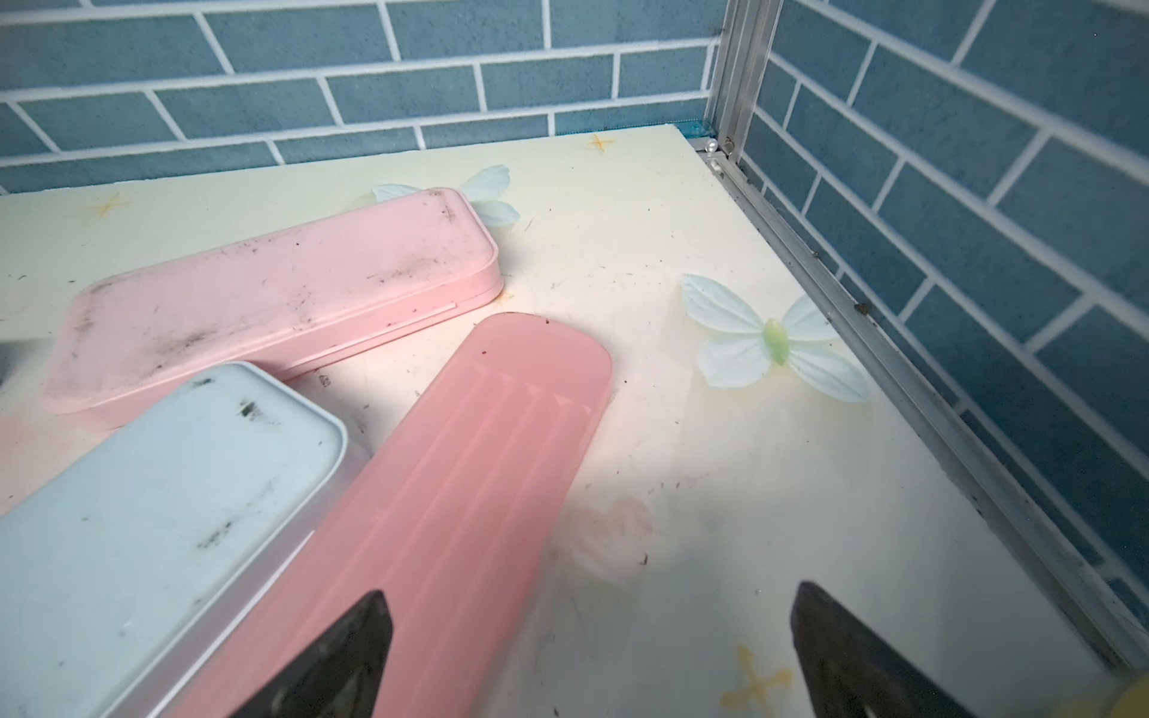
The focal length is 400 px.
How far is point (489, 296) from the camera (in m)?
0.24
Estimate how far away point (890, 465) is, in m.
0.18
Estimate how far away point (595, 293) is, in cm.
24.7
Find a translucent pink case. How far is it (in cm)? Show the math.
Pixel: (435, 496)
Opposite edges: (343, 497), (512, 633)
Span in the image = √((512 − 343)² + (633 − 497)²) = 217 px
Actual span ≈ 8.0 cm
Depth = focal length × actual span ÷ span in the image = 400 × 8.0 ÷ 217 = 14.7 cm
